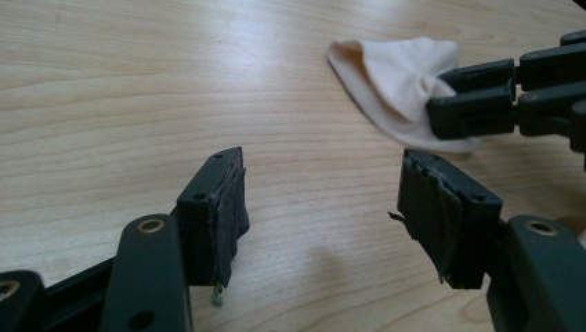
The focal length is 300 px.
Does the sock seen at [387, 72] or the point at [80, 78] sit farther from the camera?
sock seen at [387, 72]
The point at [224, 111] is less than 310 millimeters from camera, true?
yes
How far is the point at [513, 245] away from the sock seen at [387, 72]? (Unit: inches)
5
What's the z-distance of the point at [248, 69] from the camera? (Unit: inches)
7
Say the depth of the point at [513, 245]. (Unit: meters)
0.06
